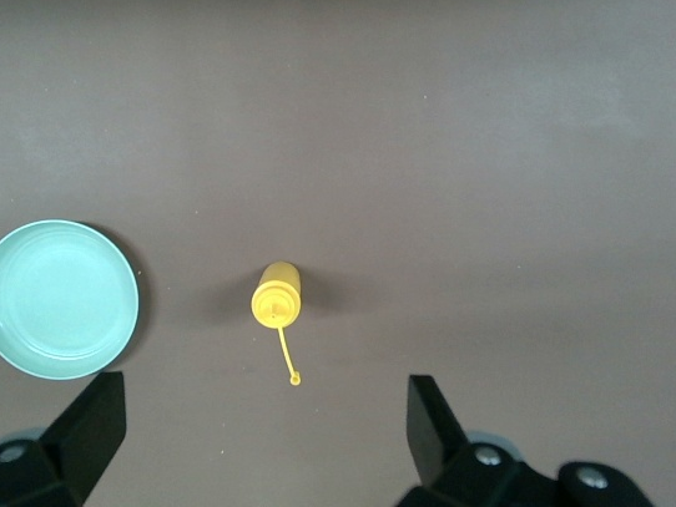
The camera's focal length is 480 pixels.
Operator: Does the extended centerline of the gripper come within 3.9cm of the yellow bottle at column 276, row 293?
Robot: no
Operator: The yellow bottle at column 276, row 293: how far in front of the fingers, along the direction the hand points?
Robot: The fingertips would come level with the yellow bottle at column 276, row 293 after a forward move of 11.5in.
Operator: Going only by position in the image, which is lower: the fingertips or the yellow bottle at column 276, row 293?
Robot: The fingertips are lower in the image.
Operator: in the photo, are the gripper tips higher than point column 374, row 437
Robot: Yes.
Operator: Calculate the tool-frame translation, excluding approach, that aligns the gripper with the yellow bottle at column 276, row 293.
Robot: Aligning the claw with the yellow bottle at column 276, row 293 in the gripper's frame takes 0.4in left and 2.1in down.
